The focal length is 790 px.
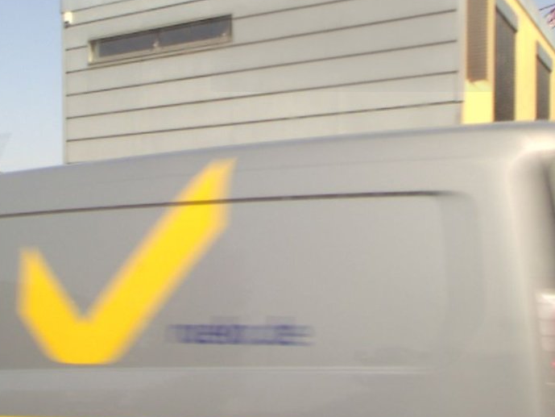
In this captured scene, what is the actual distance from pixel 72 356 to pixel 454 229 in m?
1.20

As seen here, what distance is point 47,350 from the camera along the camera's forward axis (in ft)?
7.83

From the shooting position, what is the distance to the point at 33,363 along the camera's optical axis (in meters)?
2.44

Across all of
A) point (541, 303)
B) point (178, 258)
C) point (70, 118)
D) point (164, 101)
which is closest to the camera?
point (541, 303)

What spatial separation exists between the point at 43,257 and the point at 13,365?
1.15 ft

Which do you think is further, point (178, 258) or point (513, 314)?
point (178, 258)

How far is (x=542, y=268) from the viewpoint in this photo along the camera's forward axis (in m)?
1.85

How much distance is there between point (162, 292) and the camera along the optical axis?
226cm

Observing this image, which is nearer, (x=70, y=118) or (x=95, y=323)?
(x=95, y=323)

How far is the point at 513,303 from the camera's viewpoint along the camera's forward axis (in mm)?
1860

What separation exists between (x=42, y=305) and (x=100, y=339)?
264mm

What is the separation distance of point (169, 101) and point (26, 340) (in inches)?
647

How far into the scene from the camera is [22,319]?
2.49 metres

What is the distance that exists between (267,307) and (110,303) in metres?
0.51

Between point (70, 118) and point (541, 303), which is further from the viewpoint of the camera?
point (70, 118)

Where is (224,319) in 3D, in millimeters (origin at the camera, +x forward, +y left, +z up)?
(2151, 148, -293)

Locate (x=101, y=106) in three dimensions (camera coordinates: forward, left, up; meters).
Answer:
(19.46, 4.36, 2.42)

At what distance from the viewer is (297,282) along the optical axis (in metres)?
2.08

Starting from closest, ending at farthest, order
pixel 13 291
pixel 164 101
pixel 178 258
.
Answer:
1. pixel 178 258
2. pixel 13 291
3. pixel 164 101

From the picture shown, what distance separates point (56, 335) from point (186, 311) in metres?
0.49

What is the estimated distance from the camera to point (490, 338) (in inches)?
72.2

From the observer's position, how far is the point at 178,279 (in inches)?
89.6

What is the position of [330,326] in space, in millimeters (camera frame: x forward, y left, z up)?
(2019, -133, -289)
